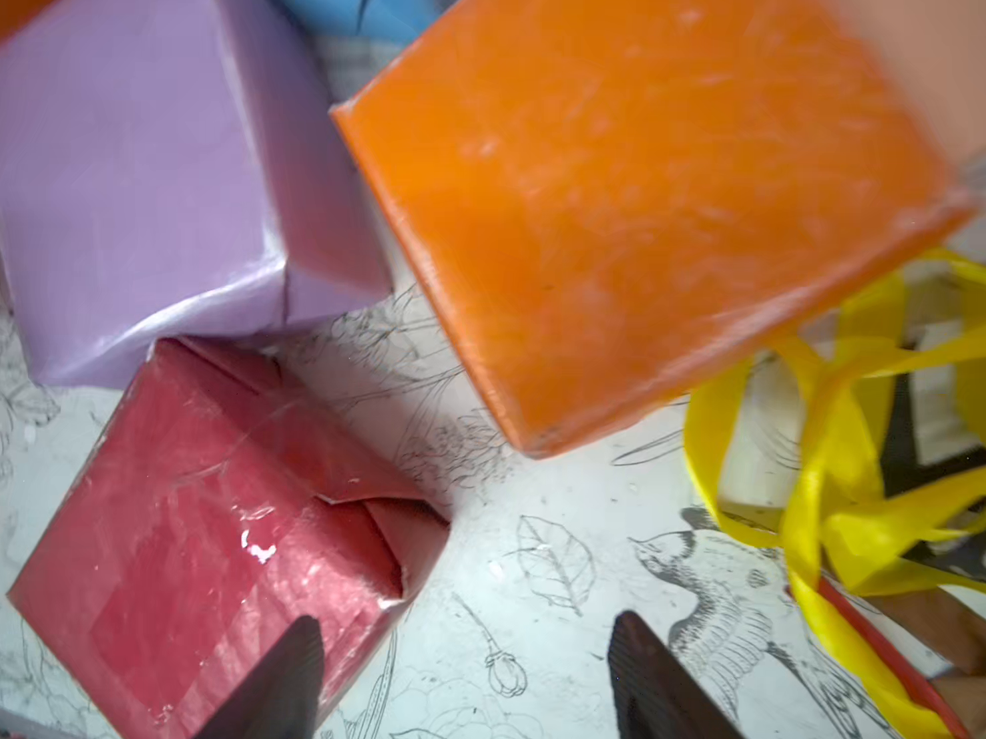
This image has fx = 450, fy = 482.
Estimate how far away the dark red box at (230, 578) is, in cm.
17.6
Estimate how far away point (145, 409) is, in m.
0.173
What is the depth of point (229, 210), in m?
0.160
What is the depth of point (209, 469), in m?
0.168
